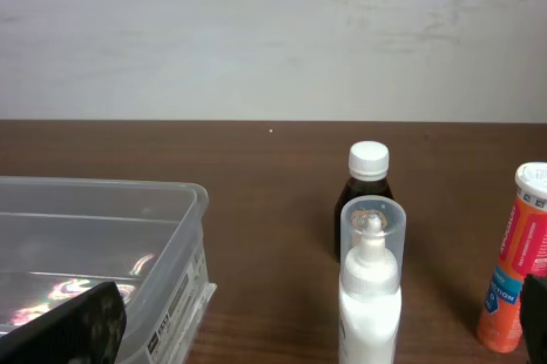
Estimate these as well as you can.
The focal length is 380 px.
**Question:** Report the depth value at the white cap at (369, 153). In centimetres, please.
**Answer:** 29.0cm

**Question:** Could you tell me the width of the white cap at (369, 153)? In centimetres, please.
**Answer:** 2.9cm

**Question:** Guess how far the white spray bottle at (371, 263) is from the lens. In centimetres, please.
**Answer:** 17.5cm

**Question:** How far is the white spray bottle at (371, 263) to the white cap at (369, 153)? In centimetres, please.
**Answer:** 12.8cm

